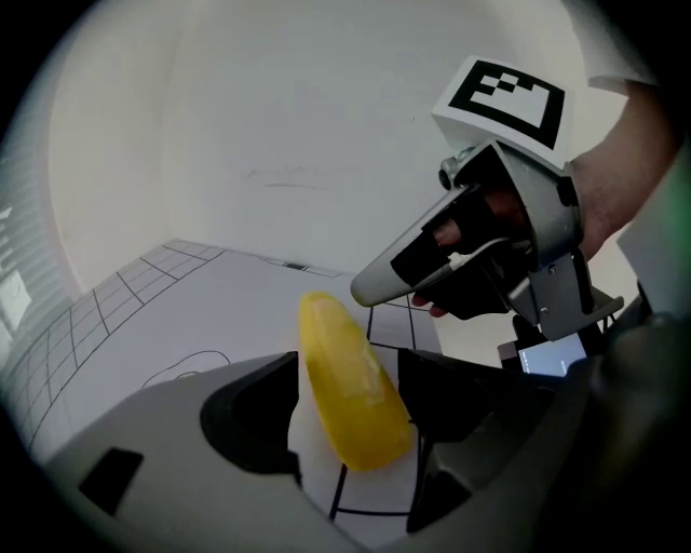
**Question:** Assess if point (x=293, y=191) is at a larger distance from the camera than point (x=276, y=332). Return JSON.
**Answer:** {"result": true}

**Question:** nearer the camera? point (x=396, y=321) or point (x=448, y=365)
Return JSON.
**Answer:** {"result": "point (x=448, y=365)"}

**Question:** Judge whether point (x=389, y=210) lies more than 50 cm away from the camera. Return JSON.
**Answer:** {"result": false}

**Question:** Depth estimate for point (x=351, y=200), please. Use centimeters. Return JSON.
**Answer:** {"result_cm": 21.0}

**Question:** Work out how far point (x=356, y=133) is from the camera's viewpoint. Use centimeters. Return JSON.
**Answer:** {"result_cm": 16.8}

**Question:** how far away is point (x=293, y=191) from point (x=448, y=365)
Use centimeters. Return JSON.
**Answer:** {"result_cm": 25.7}

